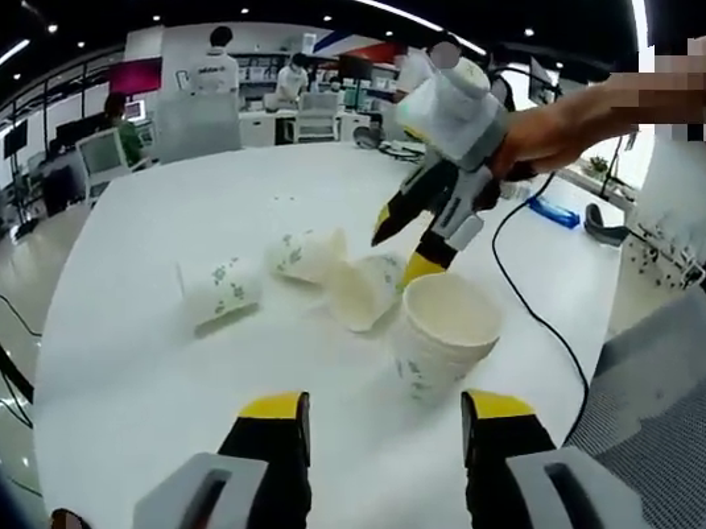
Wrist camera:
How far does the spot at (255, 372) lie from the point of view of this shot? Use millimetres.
Close to 234 mm.
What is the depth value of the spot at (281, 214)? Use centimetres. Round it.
Roughly 51 cm from the viewpoint.
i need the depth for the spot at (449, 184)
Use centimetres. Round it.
It's 25 cm away.
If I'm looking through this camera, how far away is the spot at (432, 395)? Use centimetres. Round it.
It's roughly 20 cm from the lens.
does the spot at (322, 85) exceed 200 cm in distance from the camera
yes
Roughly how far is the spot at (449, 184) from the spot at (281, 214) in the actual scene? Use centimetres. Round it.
About 34 cm, straight-line.
